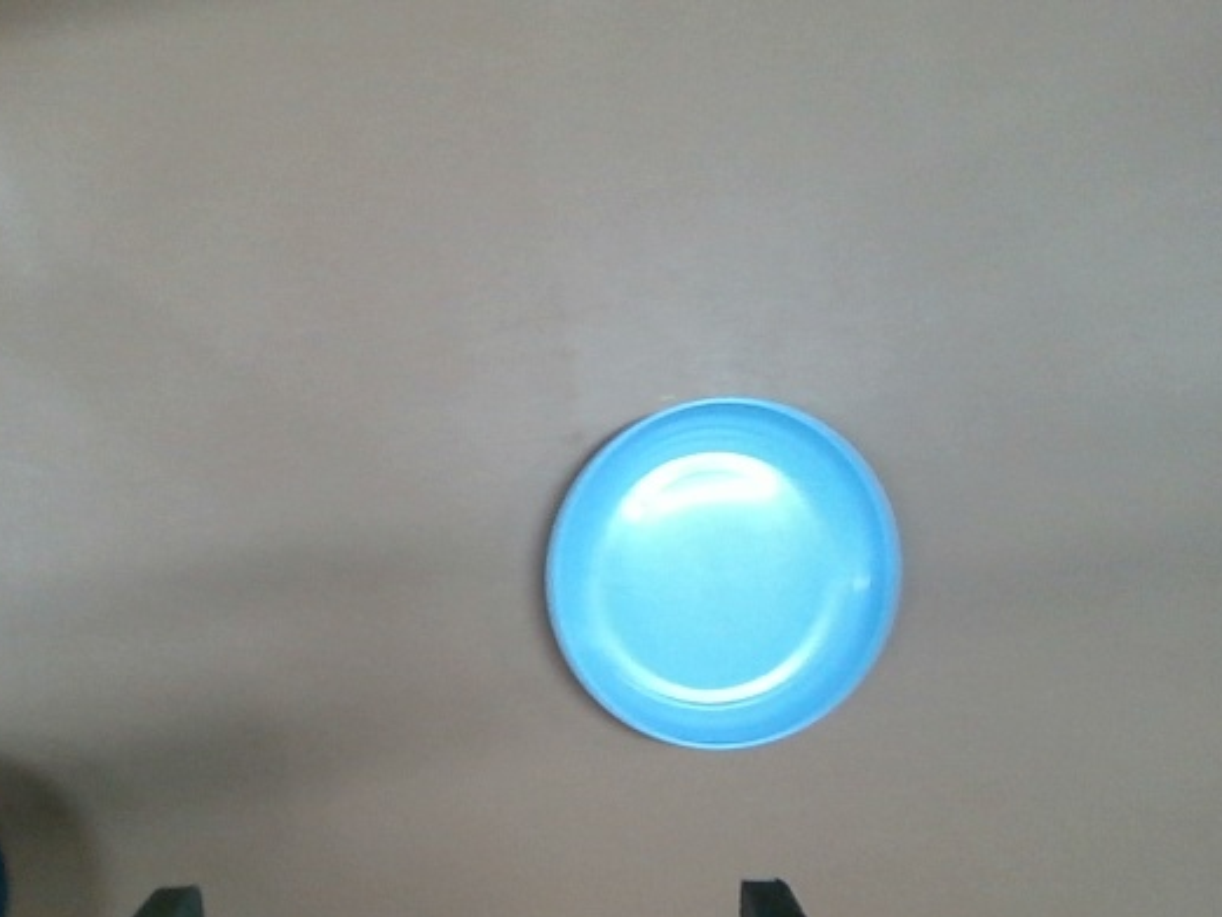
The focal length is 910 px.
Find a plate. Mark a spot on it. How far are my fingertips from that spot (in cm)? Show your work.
Where the fingertips would meet: at (473, 897), depth: about 16.4 cm
Plate: at (723, 568), depth: about 52.1 cm
Ahead = object depth - fingertip depth = 52.1 - 16.4 = 35.7 cm
Right of the fingertips: about 12.0 cm
Down from the fingertips: about -5.9 cm
Distance = sqrt(ahead^2 + right^2 + down^2) = sqrt(35.7^2 + 12.0^2 + (-5.9)^2) = 38.1 cm
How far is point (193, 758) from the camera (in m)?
0.518
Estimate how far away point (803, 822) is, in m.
0.546
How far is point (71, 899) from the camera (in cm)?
52.1
